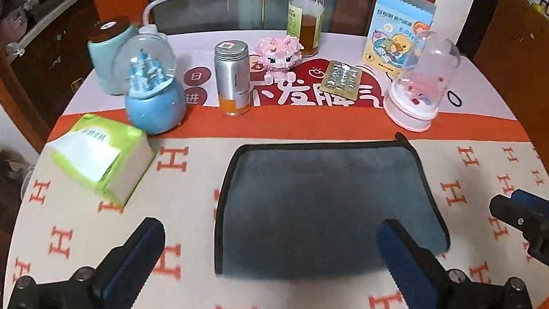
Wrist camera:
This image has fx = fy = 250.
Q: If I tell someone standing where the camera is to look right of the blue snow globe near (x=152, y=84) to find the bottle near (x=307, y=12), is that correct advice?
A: yes
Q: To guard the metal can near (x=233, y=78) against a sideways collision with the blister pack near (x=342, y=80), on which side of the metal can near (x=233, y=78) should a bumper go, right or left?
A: right
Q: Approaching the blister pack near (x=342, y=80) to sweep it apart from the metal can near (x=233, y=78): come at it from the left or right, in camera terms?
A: left
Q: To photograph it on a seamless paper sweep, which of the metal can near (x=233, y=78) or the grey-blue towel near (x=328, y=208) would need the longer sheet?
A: the grey-blue towel
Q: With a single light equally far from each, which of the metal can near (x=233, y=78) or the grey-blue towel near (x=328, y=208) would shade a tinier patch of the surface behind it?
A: the metal can
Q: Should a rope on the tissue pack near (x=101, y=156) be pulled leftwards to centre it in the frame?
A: no
